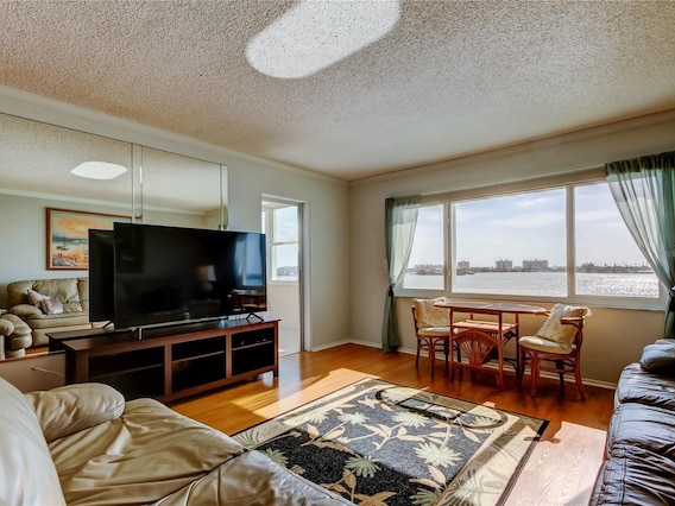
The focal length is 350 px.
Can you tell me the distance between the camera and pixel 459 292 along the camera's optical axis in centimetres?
455

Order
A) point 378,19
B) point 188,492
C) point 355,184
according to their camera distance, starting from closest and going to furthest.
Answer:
point 188,492, point 378,19, point 355,184

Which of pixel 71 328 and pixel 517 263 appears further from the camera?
pixel 517 263

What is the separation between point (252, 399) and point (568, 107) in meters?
3.74

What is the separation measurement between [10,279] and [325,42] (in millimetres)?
2821

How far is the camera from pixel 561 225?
153 inches

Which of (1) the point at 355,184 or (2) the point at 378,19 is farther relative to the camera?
(1) the point at 355,184

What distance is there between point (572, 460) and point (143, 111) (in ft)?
13.1

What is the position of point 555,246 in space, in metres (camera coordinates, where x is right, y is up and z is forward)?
(2.33, 0.07, 3.90)

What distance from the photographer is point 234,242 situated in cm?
370

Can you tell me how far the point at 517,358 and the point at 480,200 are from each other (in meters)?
1.89

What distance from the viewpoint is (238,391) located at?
335cm

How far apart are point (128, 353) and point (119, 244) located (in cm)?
96

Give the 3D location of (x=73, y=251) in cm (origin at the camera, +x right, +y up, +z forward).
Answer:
(-219, 1, 283)

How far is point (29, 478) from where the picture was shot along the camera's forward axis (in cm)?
81

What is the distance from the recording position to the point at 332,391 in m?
3.33

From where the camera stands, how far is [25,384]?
258cm

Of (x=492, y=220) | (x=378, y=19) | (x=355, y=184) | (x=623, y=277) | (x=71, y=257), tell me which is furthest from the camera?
(x=355, y=184)

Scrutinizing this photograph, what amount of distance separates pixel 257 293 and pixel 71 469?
2720mm

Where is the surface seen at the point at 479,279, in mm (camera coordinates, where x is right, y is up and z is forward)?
(1735, -328, 4423)

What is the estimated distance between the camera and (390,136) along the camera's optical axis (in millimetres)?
3677

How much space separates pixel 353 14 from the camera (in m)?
1.89
